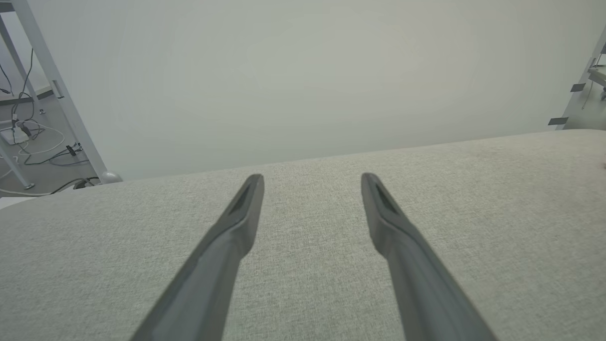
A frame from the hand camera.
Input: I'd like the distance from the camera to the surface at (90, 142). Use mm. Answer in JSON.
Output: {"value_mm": 516}
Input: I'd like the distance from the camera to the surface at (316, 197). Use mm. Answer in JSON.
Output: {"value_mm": 258}
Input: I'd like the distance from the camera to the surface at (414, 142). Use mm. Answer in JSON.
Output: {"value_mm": 605}
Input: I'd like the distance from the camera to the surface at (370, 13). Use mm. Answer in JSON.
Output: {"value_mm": 438}
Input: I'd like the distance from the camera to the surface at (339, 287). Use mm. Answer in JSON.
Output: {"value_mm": 171}
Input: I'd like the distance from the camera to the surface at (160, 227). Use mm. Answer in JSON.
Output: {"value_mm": 230}
